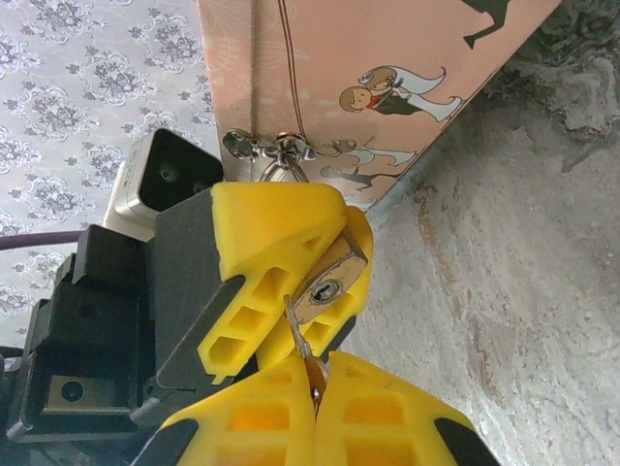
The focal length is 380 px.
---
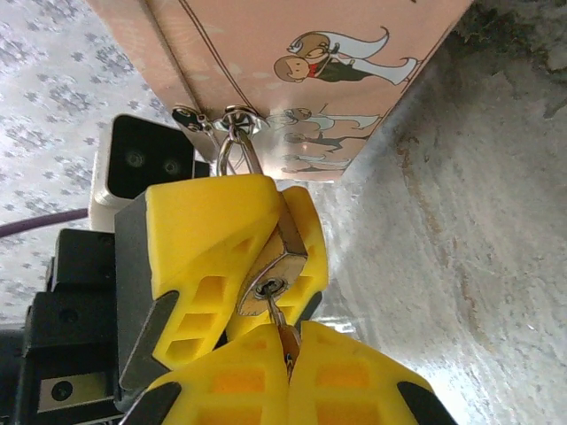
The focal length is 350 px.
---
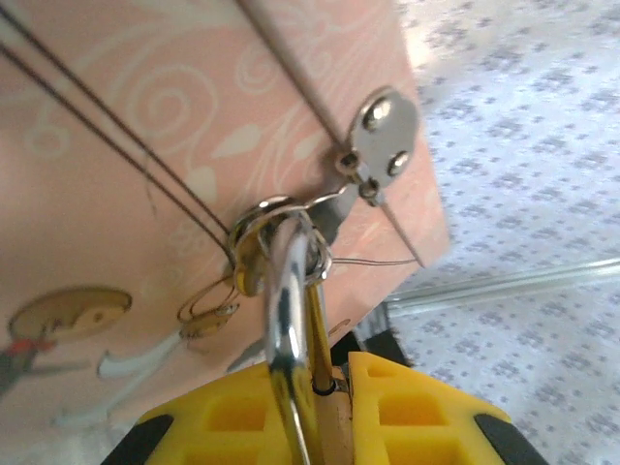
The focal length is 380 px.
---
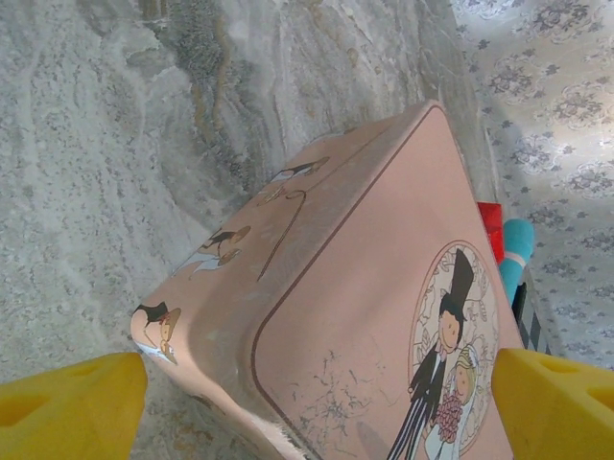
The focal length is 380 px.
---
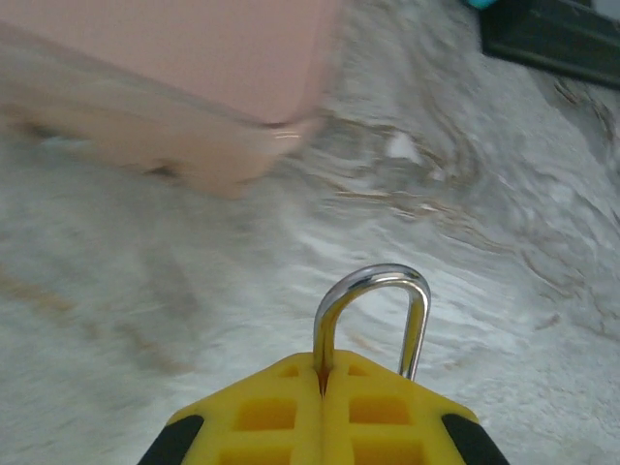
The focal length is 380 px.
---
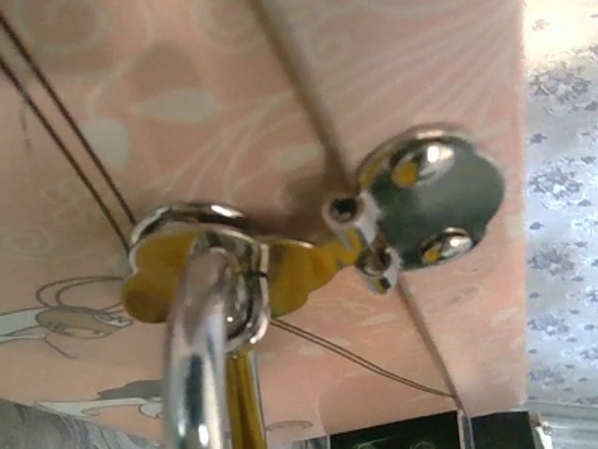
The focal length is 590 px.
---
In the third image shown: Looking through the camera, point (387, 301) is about 963 millimetres away.
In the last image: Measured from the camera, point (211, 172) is 63 millimetres away.
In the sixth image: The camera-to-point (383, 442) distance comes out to 178 millimetres.
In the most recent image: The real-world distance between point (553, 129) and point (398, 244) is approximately 586 millimetres.
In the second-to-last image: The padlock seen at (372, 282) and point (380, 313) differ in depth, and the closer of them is the padlock seen at (372, 282).
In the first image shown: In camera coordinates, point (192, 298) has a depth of 102 millimetres.
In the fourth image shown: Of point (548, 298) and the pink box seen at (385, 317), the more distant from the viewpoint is point (548, 298).
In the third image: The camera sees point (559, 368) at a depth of 753 millimetres.
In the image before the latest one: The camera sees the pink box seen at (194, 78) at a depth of 96 millimetres.
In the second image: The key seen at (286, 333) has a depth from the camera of 85 millimetres.
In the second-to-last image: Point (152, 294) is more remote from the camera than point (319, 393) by 93 millimetres.
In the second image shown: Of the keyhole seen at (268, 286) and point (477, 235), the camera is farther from point (477, 235).
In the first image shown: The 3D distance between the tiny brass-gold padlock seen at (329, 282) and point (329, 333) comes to 30 millimetres.
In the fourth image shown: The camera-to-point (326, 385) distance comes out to 127 millimetres.
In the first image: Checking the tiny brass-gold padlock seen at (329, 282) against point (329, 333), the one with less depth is the tiny brass-gold padlock seen at (329, 282).
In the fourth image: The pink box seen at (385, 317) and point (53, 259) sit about 133 millimetres from each other.
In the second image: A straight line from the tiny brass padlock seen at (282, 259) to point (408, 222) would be 120 millimetres long.
